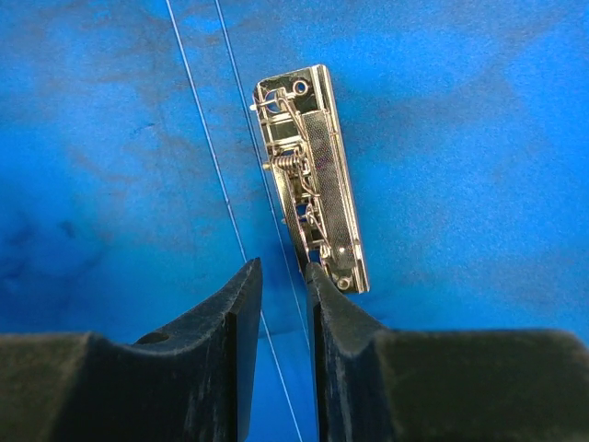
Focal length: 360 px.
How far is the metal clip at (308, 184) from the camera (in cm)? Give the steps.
Physical span ≈ 3.0 cm
Edge pixels: (278, 191), (348, 176)
Span in pixels = √((348 - 278)² + (191 - 176)²) = 72 px
Distance from the camera = focal length · physical span / span in pixels = 360 · 3.0 / 72 = 15.0 cm
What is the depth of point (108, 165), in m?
0.159
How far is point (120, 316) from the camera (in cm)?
18.4
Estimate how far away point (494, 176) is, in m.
0.156
